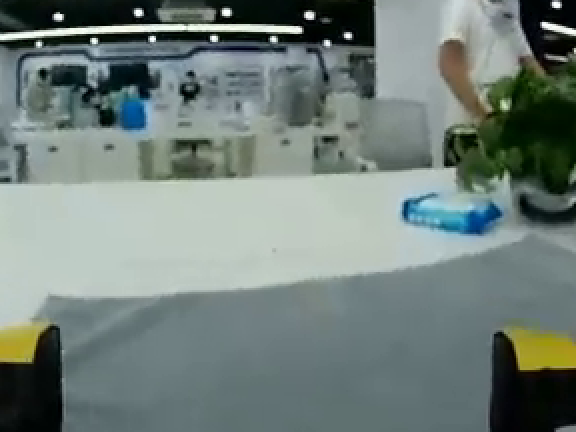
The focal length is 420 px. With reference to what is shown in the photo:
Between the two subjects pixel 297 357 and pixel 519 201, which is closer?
pixel 297 357

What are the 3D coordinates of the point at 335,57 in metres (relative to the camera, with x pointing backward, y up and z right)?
(-5.558, 2.179, 0.667)

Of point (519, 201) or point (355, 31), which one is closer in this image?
point (519, 201)

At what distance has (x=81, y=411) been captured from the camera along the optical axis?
264 millimetres

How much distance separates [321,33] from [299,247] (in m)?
5.64

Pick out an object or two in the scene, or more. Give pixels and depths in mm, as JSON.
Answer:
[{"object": "white shirt", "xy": [487, 35], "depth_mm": 1556}]

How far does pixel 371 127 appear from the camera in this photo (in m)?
2.61

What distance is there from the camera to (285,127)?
3166mm

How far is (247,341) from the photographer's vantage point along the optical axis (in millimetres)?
385

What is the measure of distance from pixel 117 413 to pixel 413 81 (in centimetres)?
399.9

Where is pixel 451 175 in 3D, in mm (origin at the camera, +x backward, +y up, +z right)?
(-1269, 119, 515)

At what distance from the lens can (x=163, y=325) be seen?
1.333 feet

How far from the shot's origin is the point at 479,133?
75.1 cm

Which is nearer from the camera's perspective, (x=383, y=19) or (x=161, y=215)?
(x=161, y=215)

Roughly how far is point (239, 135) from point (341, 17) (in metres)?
3.54

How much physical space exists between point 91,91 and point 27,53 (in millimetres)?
1221

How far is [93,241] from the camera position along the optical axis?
0.64 meters

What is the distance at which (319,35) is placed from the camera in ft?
18.29
